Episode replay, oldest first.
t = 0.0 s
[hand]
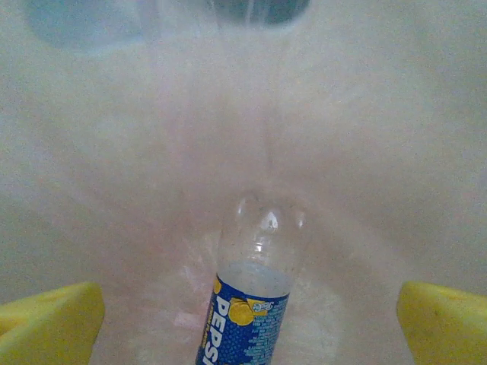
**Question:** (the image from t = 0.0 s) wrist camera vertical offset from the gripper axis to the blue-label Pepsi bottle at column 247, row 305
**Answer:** Down 0.104 m.

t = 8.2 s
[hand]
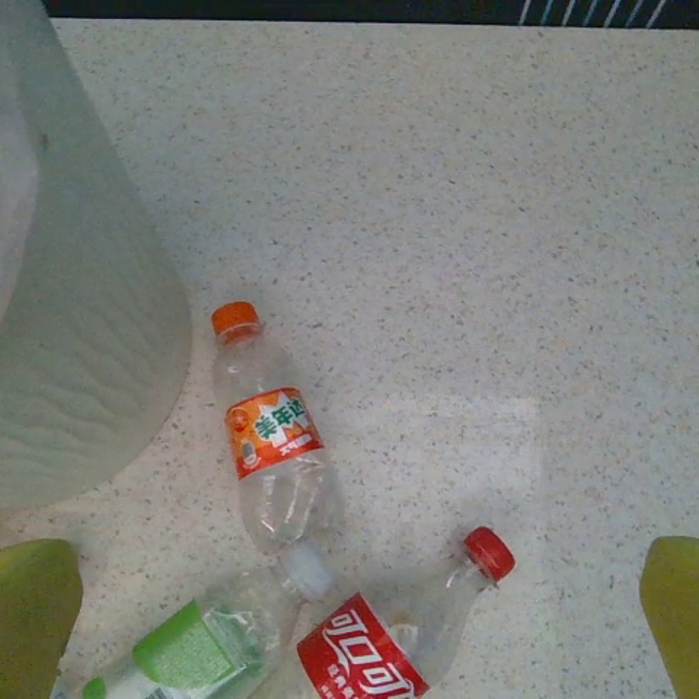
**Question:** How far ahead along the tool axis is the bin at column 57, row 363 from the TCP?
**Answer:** About 0.131 m.

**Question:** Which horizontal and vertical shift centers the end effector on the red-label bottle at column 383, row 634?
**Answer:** Right 0.015 m / down 0.186 m.

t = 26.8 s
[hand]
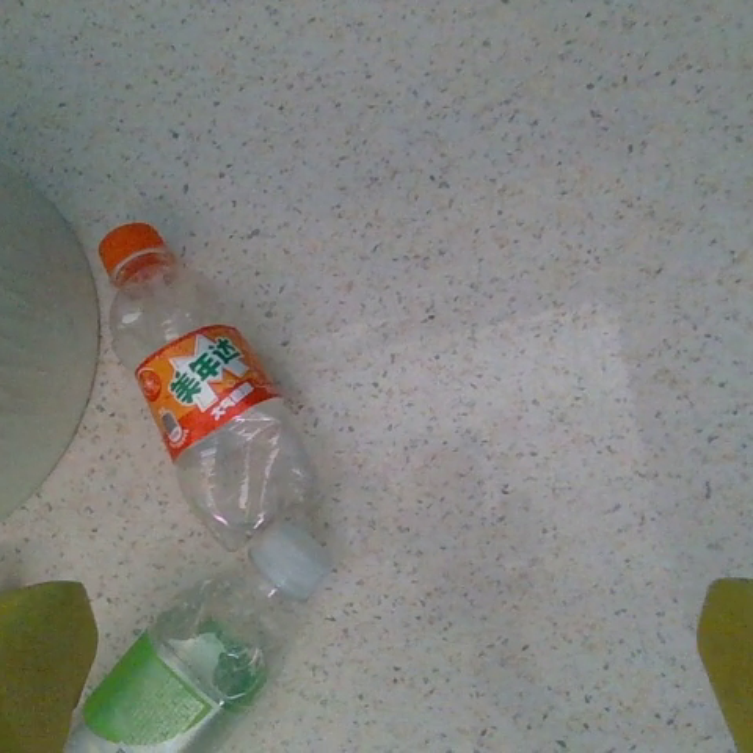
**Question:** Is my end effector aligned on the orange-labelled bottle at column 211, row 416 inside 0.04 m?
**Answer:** No.

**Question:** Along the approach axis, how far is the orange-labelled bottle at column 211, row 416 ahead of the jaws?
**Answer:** About 0.151 m.

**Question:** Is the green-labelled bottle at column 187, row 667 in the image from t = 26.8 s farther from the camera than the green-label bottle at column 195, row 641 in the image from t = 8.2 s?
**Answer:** No.

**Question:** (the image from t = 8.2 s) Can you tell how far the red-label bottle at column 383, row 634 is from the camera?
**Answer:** About 0.292 m.

